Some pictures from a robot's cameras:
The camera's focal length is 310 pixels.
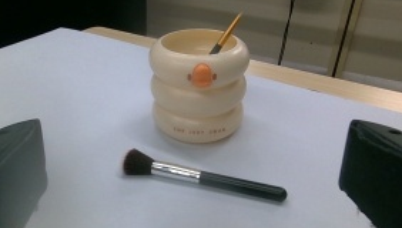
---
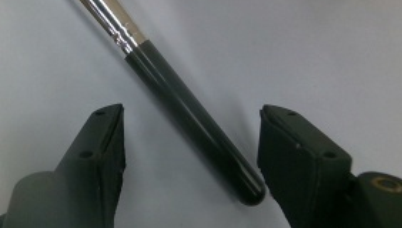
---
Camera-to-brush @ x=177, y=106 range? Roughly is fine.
12 cm

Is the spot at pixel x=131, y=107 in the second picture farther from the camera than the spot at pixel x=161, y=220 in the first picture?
No

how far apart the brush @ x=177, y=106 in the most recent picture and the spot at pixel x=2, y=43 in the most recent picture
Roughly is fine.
7 cm

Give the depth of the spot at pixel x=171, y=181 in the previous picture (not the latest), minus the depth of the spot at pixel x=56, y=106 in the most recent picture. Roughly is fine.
17 cm

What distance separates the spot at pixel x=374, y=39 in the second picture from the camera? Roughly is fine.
14 cm

